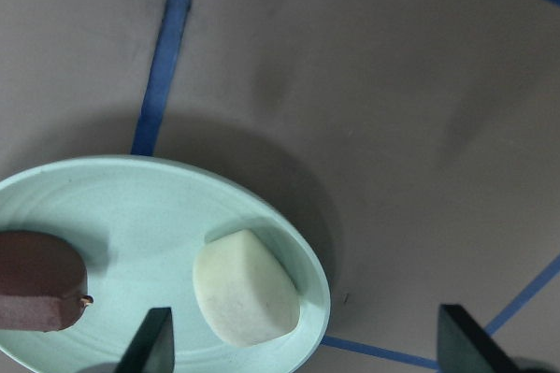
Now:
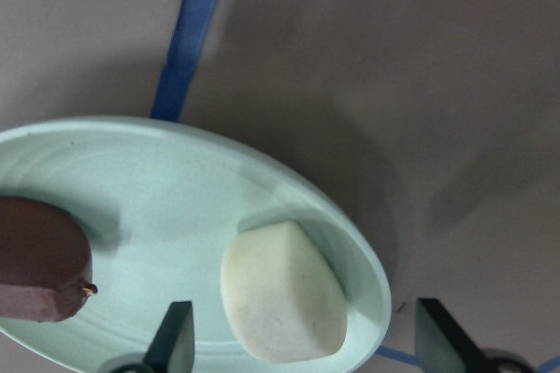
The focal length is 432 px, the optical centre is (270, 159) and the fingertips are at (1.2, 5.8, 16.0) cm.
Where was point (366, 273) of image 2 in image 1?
[307, 266]
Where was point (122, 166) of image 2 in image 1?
[109, 197]
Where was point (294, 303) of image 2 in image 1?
[251, 288]
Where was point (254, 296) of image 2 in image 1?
[219, 287]
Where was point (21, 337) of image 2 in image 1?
[24, 359]
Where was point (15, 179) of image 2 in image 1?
[22, 214]
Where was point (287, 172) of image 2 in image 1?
[239, 188]
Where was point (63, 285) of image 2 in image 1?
[66, 294]
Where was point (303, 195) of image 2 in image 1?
[253, 207]
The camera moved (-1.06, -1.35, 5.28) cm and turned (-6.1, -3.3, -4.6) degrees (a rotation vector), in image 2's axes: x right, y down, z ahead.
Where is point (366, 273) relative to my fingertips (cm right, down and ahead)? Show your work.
In image 1: (307, 266)
Lens distortion: small
With the camera's turn undone = (307, 266) rotated by (6.1, 3.3, 4.6) degrees = (324, 222)
Disparity in y = 222 − 273 = -51 px
Pixels from centre = 222 − 159 = 63 px
Depth = (focal length × move down − pixels from centre × move ahead) ÷ disparity = (432 × (-1.35) − 63 × 5.28) ÷ (-51) = (-583.2 − 332.64) ÷ (-51) = -915.84 ÷ (-51) = 18.0 cm
Right of the camera = (x − centre x) × depth ÷ focal length = (366 − 270) × 18.0 ÷ 432 = 4.0 cm
Down from the camera = (y − centre y) × depth ÷ focal length = (273 − 159) × 18.0 ÷ 432 = 4.8 cm
From the fingertips = (right, down, depth) − fingertips = (4.0, 4.8, 18.0) − (1.2, 5.8, 16.0) = (2.8, -1.0, 2.0) cm
Between the fingers? no
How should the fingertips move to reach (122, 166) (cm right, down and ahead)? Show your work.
In image 1: (109, 197)
Lens distortion: small
With the camera's turn undone = (109, 197) rotated by (6.1, 3.3, 4.6) degrees = (136, 139)
Disparity in y = 139 − 166 = -27 px
Pixels from centre = 139 − 159 = -20 px
Depth = (focal length × move down − pixels from centre × move ahead) ÷ disparity = (432 × (-1.35) − (-20) × 5.28) ÷ (-27) = (-583.2 − (-105.6)) ÷ (-27) = -477.6 ÷ (-27) = 17.7 cm
Right of the camera = (x − centre x) × depth ÷ focal length = (122 − 270) × 17.7 ÷ 432 = -6.1 cm
Down from the camera = (y − centre y) × depth ÷ focal length = (166 − 159) × 17.7 ÷ 432 = 0.3 cm
From the fingertips = (right, down, depth) − fingertips = (-6.1, 0.3, 17.7) − (1.2, 5.8, 16.0) = (-7.3, -5.5, 1.7) cm
Between the fingers? no
